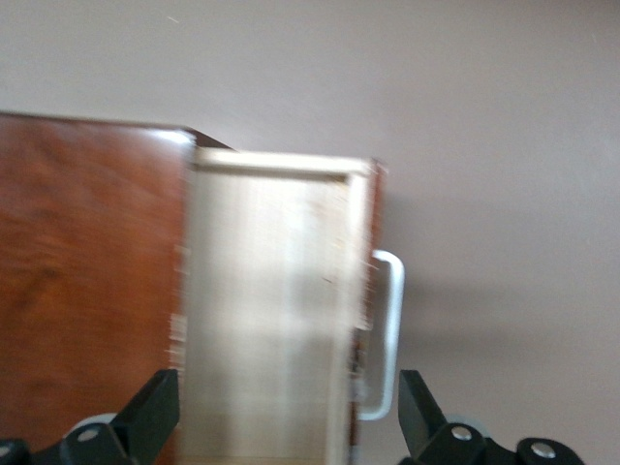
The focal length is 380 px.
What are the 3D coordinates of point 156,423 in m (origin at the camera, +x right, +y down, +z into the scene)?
(-0.055, 0.065, 0.130)

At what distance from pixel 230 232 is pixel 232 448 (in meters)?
0.230

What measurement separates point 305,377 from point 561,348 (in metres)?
0.359

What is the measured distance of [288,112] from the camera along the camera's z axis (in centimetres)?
47.1

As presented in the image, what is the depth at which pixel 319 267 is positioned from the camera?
0.375m

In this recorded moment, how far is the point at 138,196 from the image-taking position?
277mm

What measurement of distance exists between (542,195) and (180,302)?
450 millimetres

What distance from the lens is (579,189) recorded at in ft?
1.560

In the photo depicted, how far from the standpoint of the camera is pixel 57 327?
28.9 centimetres

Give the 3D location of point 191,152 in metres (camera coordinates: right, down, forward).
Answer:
(-0.091, -0.063, 0.281)

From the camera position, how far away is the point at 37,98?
47.2 cm

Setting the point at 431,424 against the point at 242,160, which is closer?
the point at 431,424

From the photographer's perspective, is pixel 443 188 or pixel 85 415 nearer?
pixel 85 415

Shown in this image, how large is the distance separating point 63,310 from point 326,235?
0.230 m

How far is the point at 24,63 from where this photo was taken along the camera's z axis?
466 millimetres

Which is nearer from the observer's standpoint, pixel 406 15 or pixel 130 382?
pixel 130 382

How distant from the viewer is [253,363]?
0.387 meters

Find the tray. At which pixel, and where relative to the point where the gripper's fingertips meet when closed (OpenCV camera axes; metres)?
(267,319), offset (-0.035, 0.021, 0.217)
